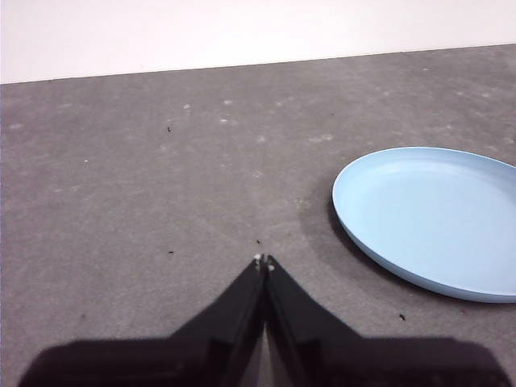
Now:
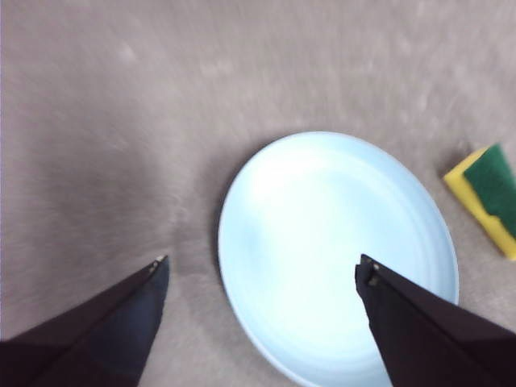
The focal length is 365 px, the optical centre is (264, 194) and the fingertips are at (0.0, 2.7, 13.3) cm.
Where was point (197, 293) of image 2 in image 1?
[323, 246]
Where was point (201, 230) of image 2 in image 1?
[320, 212]
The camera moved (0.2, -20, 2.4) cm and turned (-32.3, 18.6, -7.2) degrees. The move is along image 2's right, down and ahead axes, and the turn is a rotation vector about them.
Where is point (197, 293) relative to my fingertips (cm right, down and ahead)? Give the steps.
In image 1: (323, 246)
Lens distortion: small
Corrected for the turn = (323, 246) rotated by (32.3, -18.6, 7.2) degrees = (207, 28)
Disparity in y = 28 - 293 = -265 px
Pixels from centre = 28 - 194 = -166 px
Depth = (focal length * move down - pixels from centre * move ahead) / disparity = (365 * (-20) - (-166) * 2.4) / (-265) = (-7300 - (-398.4)) / (-265) = -6901.6 / (-265) = 26.0 cm
Right of the camera = (x - centre x) * depth / focal length = (197 - 264) * 26.0 / 365 = -4.8 cm
Down from the camera = (y - centre y) * depth / focal length = (293 - 194) * 26.0 / 365 = 7.1 cm
Offset = (right, down, depth) - fingertips = (-4.8, 7.1, 26.0) - (0.0, 2.7, 13.3) = (-4.8, 4.4, 12.7) cm
Would the fingertips close on that exact spot? no
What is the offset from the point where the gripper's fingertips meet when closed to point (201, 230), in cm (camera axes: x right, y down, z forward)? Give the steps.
In image 1: (320, 212)
Lens distortion: small
Corrected for the turn = (320, 212) rotated by (32.3, -18.6, 7.2) degrees = (208, -14)
Disparity in y = -14 - 230 = -244 px
Pixels from centre = -14 - 194 = -208 px
Depth = (focal length * move down - pixels from centre * move ahead) / disparity = (365 * (-20) - (-208) * 2.4) / (-244) = (-7300 - (-499.2)) / (-244) = -6800.8 / (-244) = 27.9 cm
Right of the camera = (x - centre x) * depth / focal length = (201 - 264) * 27.9 / 365 = -4.8 cm
Down from the camera = (y - centre y) * depth / focal length = (230 - 194) * 27.9 / 365 = 2.8 cm
Offset = (right, down, depth) - fingertips = (-4.8, 2.8, 27.9) - (0.0, 2.7, 13.3) = (-4.8, 0.1, 14.6) cm
Would the fingertips close on that exact spot? no
